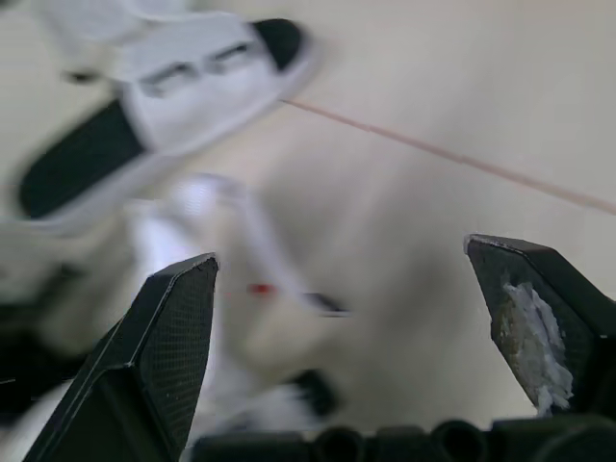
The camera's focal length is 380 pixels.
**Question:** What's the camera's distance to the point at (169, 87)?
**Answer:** Around 25.5 cm

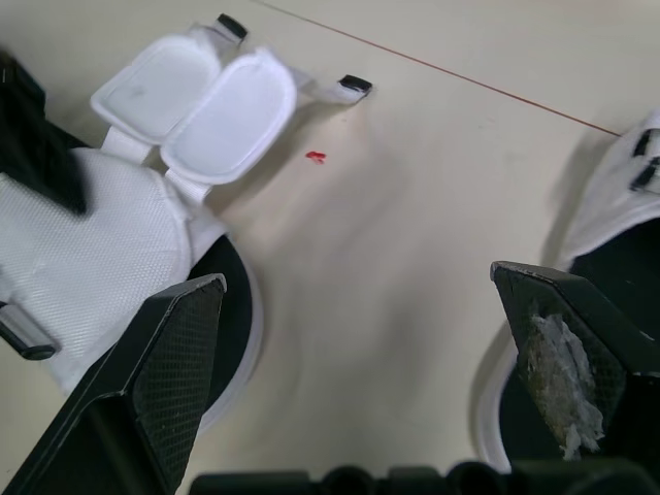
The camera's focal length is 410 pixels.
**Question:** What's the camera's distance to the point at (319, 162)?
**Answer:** Around 25.9 cm

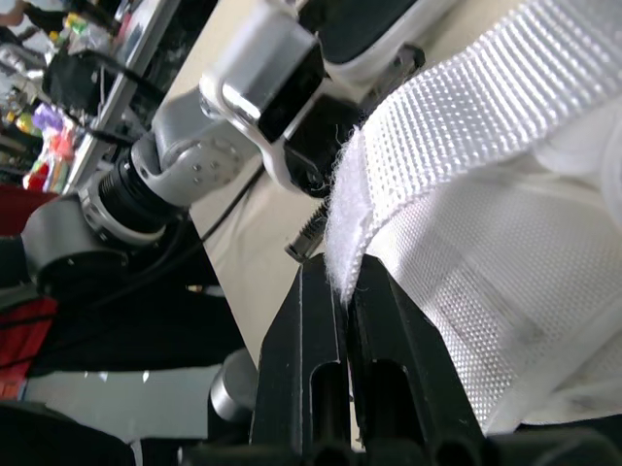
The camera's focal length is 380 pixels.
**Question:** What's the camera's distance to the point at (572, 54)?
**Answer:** Around 6.4 cm

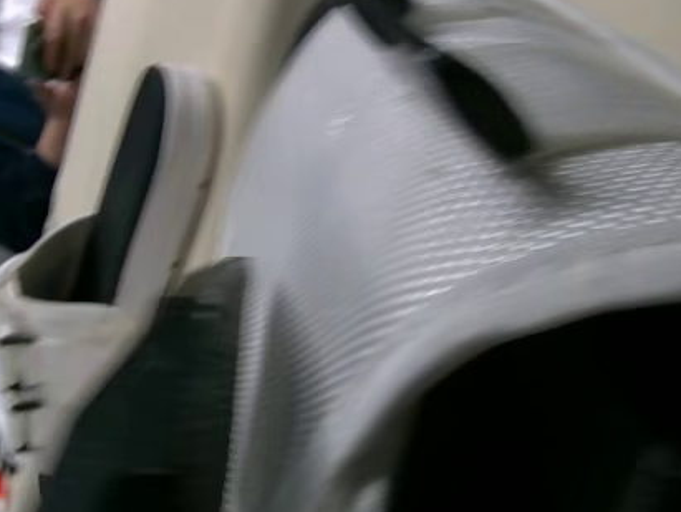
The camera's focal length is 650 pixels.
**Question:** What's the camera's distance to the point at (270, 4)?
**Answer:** Around 26.5 cm

